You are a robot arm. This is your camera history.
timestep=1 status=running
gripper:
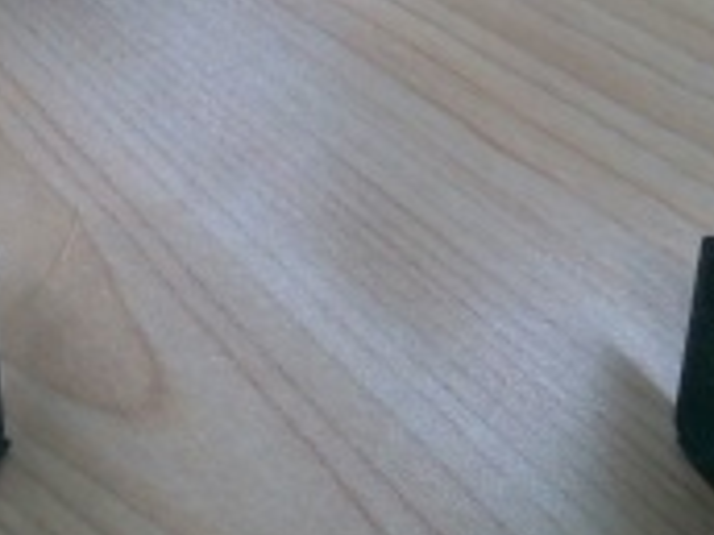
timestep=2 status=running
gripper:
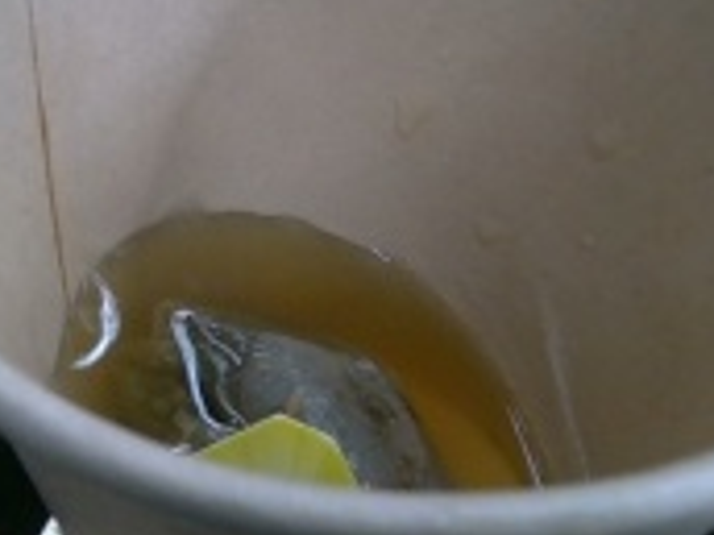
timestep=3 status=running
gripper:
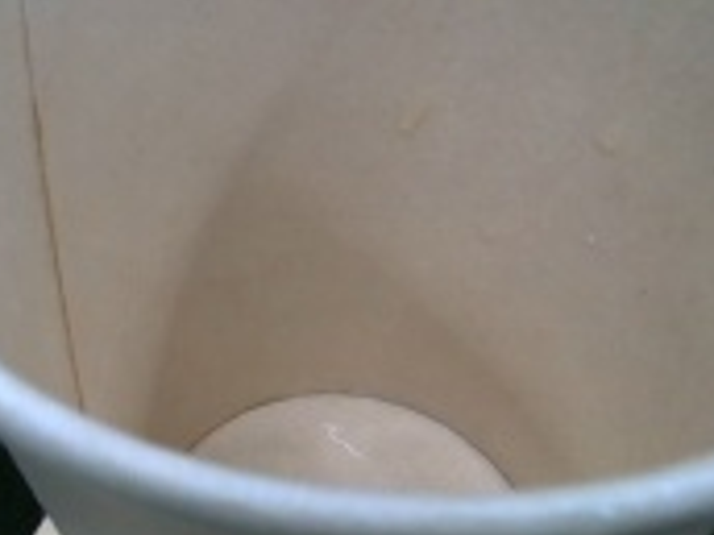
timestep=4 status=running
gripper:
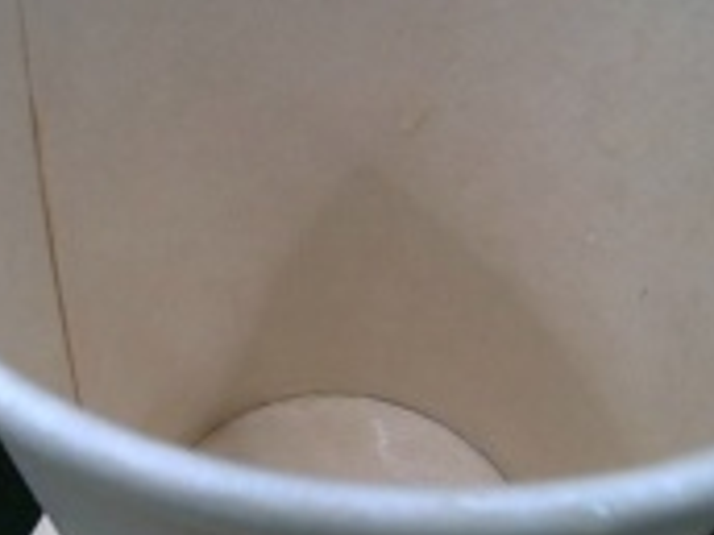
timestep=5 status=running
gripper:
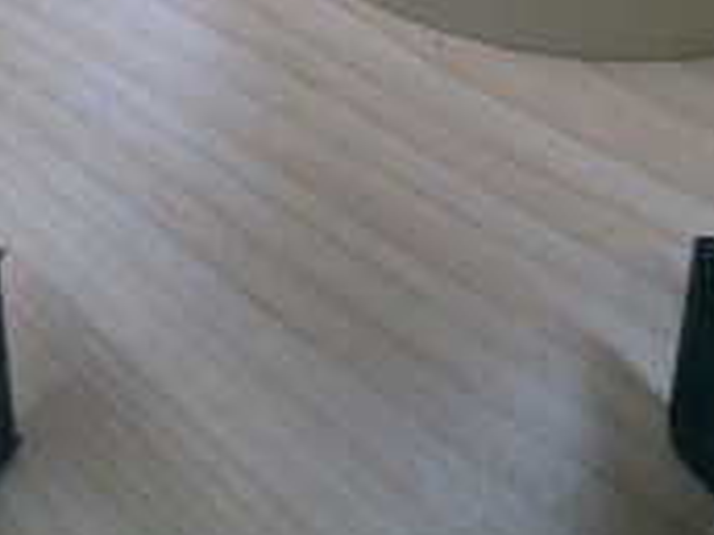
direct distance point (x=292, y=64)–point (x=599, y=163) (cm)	4.4
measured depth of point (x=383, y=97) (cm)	12.6
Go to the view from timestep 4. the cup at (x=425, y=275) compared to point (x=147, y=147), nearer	point (x=147, y=147)
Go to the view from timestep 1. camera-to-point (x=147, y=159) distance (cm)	11.7
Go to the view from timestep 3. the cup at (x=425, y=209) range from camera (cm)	12.9
